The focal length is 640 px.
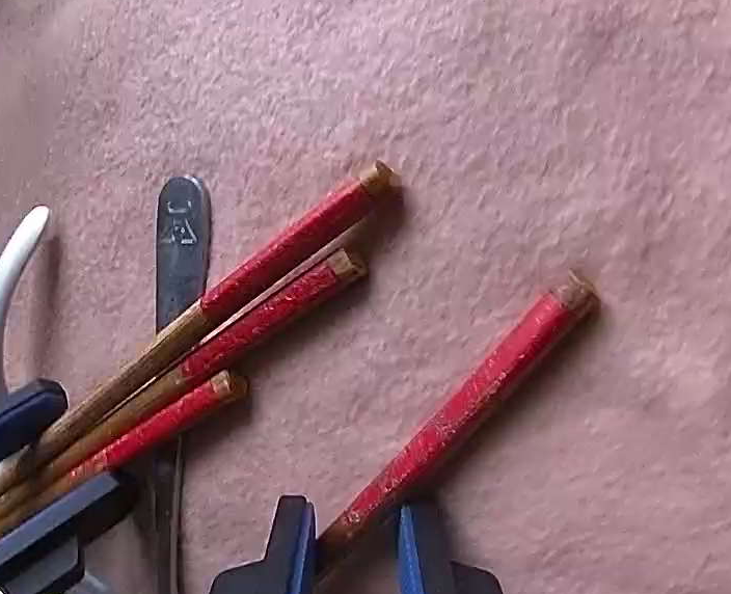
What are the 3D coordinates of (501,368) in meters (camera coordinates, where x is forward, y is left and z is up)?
(0.105, -0.023, -0.012)

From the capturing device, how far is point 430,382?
0.380 ft

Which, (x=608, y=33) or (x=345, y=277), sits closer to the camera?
(x=608, y=33)

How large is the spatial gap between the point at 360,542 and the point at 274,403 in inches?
1.35

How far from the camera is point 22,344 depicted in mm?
183

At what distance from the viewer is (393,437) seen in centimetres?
12.0

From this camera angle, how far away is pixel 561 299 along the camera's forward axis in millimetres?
102

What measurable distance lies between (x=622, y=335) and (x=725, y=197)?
0.094 feet

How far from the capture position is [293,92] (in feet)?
0.424

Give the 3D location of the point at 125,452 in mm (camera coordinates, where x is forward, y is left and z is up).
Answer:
(141, 57, -36)

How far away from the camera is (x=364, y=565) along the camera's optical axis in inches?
4.83

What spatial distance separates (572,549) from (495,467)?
0.020 metres

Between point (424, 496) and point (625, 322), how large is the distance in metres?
0.049

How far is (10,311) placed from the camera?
0.186 m

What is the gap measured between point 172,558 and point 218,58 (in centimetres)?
12.3

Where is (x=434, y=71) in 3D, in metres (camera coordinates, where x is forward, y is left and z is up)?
(0.114, -0.013, 0.042)

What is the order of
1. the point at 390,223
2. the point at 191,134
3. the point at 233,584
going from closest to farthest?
the point at 233,584 < the point at 390,223 < the point at 191,134

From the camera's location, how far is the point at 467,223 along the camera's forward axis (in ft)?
0.368

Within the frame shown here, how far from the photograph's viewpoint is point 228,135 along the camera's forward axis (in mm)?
138

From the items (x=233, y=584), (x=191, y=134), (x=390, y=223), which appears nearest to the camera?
(x=233, y=584)

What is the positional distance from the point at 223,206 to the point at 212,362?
0.114 feet

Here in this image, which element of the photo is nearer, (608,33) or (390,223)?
(608,33)

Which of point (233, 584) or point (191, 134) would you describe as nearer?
point (233, 584)
